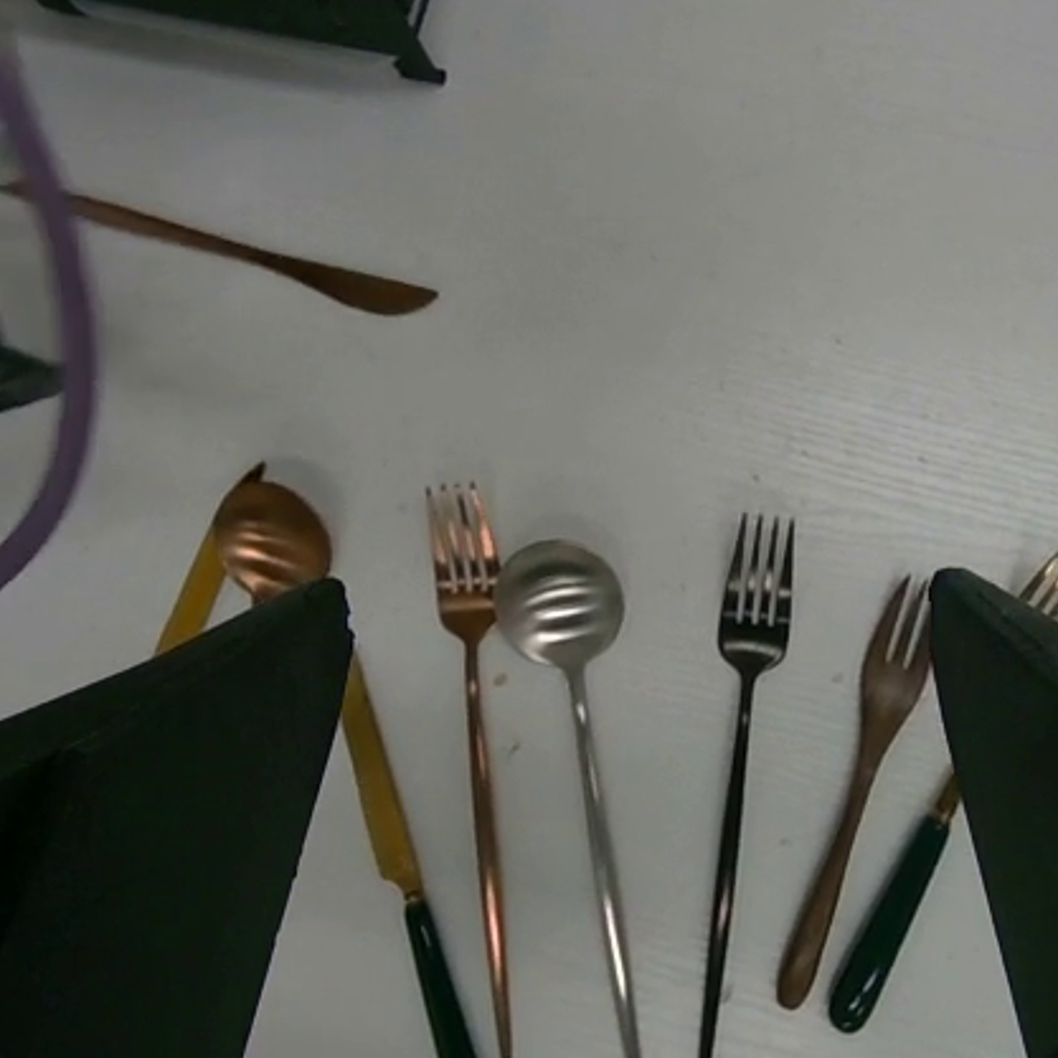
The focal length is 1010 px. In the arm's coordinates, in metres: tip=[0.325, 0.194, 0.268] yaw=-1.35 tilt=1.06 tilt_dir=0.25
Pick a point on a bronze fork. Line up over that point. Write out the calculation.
Bronze fork: pixel (901, 650)
Going straight down, the gripper lands at: (700, 635)
Offset right in the picture: about 0.075 m
Offset up in the picture: about -0.008 m
Picture right, in the arm's axes = (cos(yaw), sin(yaw)) = (cos(-1.35), sin(-1.35)) = (0.219, -0.976)
Picture up, in the arm's axes = (-sin(yaw), cos(yaw)) = (0.976, 0.219)
Move = offset right * picture right + offset up * picture up = 0.075 * (0.219, -0.976) + (-0.008) * (0.976, 0.219) = (0.009, -0.075) m
New position = tip + move = (0.325, 0.194) + (0.009, -0.075) = (0.334, 0.119) m
Length of the move = sqrt(0.009^2 + (-0.075)^2) = 0.076 m
Lined up before the move (within 0.02 m)? 0.076 >= 0.02, so no
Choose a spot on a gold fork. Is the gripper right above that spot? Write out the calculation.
Gold fork: pixel (460, 534)
Going straight down, the gripper lands at: (700, 635)
Offset right in the picture: about -0.093 m
Offset up in the picture: about 0.040 m
Picture right, in the arm's axes = (cos(yaw), sin(yaw)) = (cos(-1.35), sin(-1.35)) = (0.219, -0.976)
Picture up, in the arm's axes = (-sin(yaw), cos(yaw)) = (0.976, 0.219)
Move = offset right * picture right + offset up * picture up = -0.093 * (0.219, -0.976) + 0.040 * (0.976, 0.219) = (0.019, 0.100) m
New position = tip + move = (0.325, 0.194) + (0.019, 0.100) = (0.344, 0.294) m
Length of the move = sqrt(0.019^2 + 0.100^2) = 0.102 m
Lined up (within 0.02 m)? 0.102 >= 0.02, so no
